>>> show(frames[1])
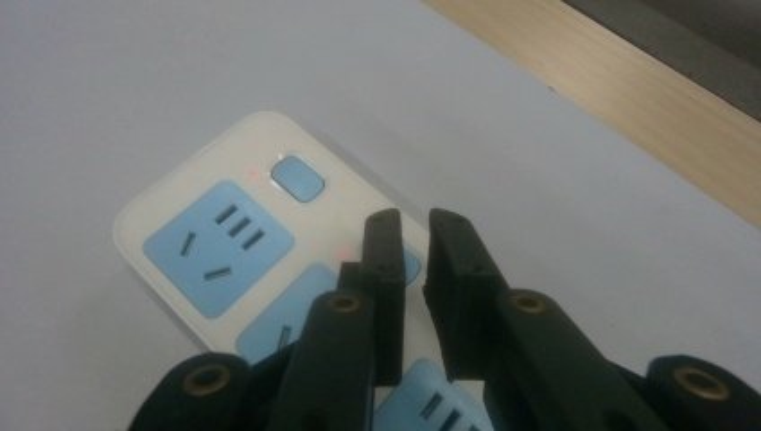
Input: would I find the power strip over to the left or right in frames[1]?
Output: left
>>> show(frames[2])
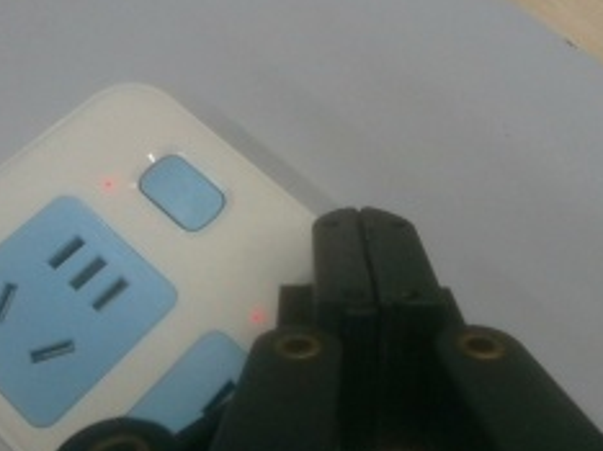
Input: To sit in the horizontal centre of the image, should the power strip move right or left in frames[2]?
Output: right
